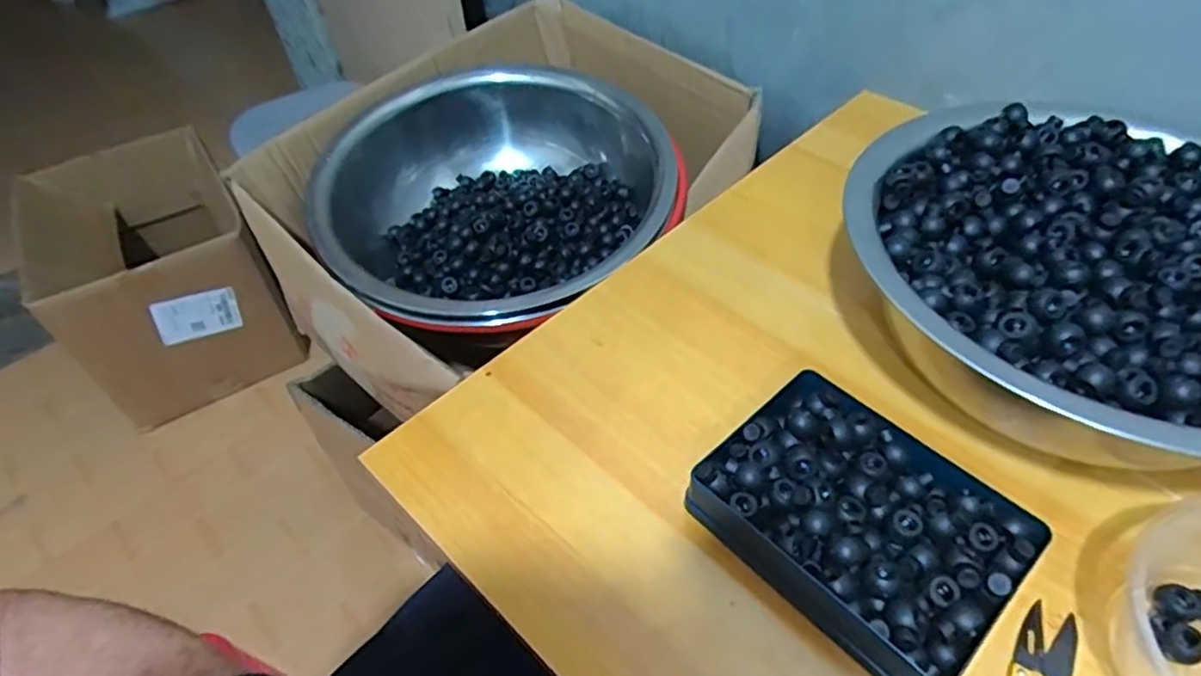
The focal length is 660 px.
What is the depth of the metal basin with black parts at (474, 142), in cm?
63.9
